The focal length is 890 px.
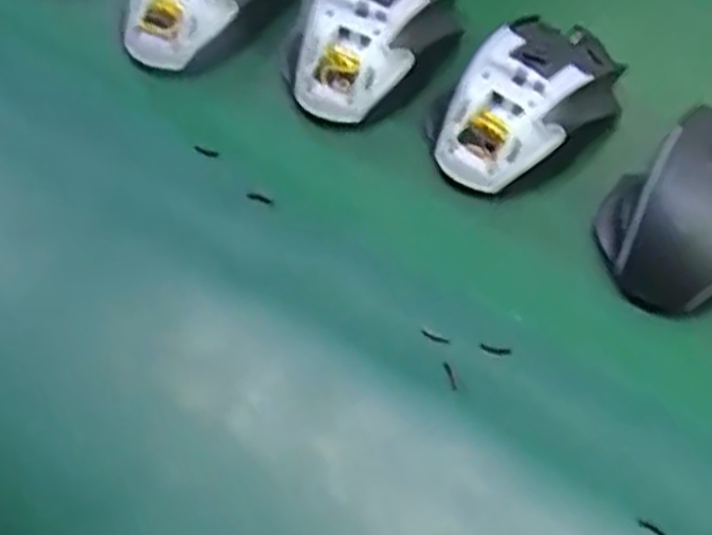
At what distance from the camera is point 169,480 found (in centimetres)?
36.2

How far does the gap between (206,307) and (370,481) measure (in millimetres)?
120

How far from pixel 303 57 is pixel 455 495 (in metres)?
0.24

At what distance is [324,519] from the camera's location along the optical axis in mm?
346

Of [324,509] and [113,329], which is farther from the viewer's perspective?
[113,329]

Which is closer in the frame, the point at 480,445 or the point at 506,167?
the point at 480,445

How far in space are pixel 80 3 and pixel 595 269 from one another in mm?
332

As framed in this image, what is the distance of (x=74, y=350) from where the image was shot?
405mm

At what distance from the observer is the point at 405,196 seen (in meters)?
0.43

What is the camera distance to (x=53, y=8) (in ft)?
1.75

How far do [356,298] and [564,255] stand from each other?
9.9 centimetres

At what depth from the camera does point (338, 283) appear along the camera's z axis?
411 millimetres

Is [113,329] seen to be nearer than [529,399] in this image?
No

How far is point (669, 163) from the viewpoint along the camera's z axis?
39.8cm

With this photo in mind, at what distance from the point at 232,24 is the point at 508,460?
0.28 metres

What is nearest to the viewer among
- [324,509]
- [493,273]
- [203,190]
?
[324,509]

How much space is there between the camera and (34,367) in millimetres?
399

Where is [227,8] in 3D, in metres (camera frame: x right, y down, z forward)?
(-0.068, -0.137, 0.485)

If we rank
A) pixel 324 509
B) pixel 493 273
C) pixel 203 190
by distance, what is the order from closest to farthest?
pixel 324 509 → pixel 493 273 → pixel 203 190

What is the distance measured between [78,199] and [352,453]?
19.8 cm

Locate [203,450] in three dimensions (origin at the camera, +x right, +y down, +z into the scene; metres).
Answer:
(-0.063, 0.076, 0.370)

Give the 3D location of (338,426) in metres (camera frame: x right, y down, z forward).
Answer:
(-0.007, 0.066, 0.368)

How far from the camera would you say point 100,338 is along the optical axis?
1.348 feet
